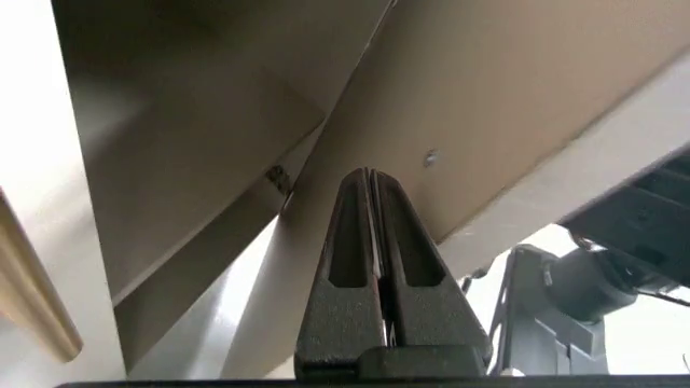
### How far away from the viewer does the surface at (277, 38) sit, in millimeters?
~491 millimetres

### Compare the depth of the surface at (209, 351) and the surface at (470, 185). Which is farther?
The surface at (209, 351)

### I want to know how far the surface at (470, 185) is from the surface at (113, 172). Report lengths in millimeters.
~330 millimetres

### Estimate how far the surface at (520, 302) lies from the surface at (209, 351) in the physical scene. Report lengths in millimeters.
~549 millimetres

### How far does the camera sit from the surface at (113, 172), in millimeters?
~323 millimetres

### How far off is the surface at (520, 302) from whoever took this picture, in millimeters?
~411 millimetres

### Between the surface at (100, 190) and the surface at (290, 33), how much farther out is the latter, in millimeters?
~172 millimetres

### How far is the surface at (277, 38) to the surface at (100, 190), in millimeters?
~308 millimetres

